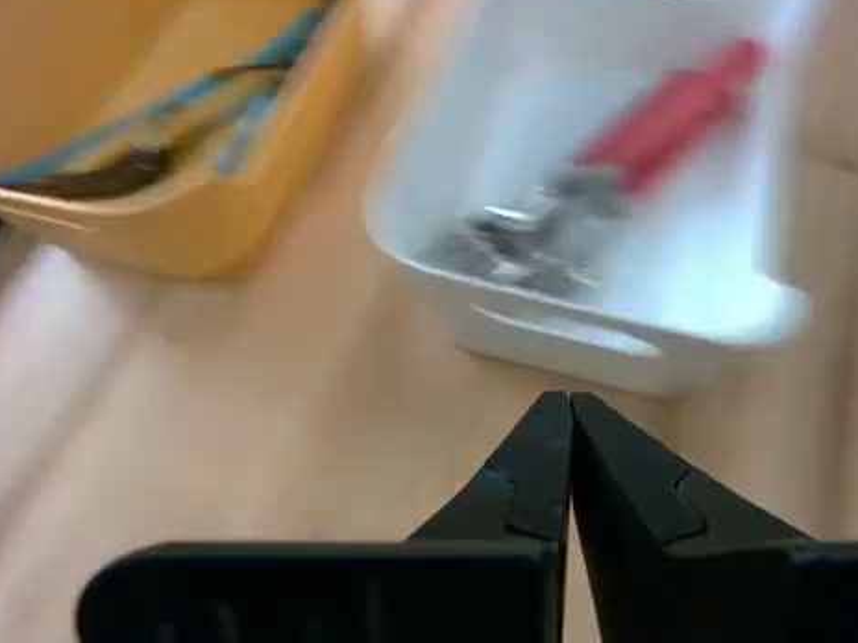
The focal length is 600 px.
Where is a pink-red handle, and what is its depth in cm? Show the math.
Pixel: (675, 117)
Opposite edges: (619, 168), (759, 44)
Size in pixels = √((759 - 619)² + (168 - 44)²) = 187 px
Physical size ≈ 8.9 cm
Distance = focal length × physical size / size in pixels = 600 × 8.9 / 187 = 28.6 cm
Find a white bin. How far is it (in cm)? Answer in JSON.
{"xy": [570, 41], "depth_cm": 31.6}
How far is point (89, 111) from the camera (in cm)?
30.7
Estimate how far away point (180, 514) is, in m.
0.232
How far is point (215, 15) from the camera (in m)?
0.342
